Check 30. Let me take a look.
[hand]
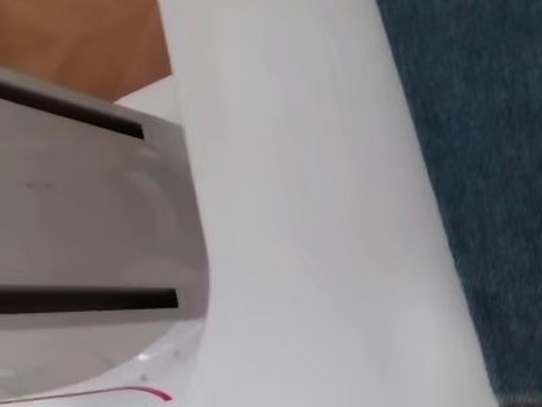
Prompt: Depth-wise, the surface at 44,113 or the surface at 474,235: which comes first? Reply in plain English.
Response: I'd say the surface at 474,235.

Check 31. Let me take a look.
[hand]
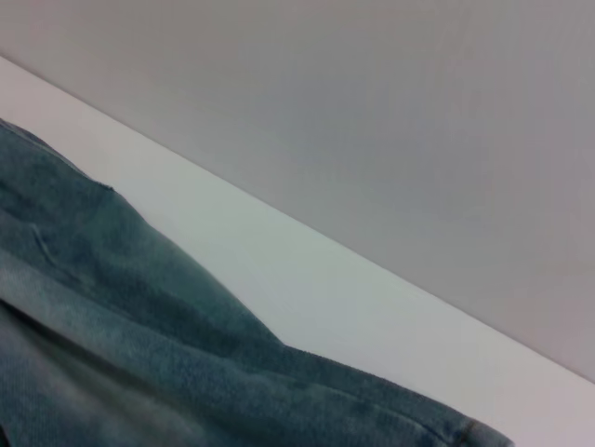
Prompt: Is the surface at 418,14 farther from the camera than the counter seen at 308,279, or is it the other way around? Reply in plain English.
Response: The counter seen at 308,279.

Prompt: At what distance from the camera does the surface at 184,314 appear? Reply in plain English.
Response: 318 millimetres from the camera.

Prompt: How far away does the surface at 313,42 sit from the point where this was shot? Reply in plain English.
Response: Looks like 349 millimetres.

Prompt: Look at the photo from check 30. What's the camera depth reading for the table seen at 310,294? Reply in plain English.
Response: The camera is 241 millimetres from the table seen at 310,294.

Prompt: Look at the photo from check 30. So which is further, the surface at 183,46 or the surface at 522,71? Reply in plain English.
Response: The surface at 183,46, I'd say.

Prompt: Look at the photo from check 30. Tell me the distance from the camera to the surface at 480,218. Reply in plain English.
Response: The camera is 218 millimetres from the surface at 480,218.

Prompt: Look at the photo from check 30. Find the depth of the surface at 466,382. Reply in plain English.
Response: I'd estimate 217 millimetres.

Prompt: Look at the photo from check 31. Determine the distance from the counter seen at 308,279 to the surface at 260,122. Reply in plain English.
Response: 120 millimetres

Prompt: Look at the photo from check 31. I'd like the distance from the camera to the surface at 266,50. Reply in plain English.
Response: About 373 millimetres from the camera.

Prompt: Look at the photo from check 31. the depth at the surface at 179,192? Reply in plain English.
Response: It's 423 millimetres away.

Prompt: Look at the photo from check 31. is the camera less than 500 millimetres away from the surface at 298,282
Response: Yes.

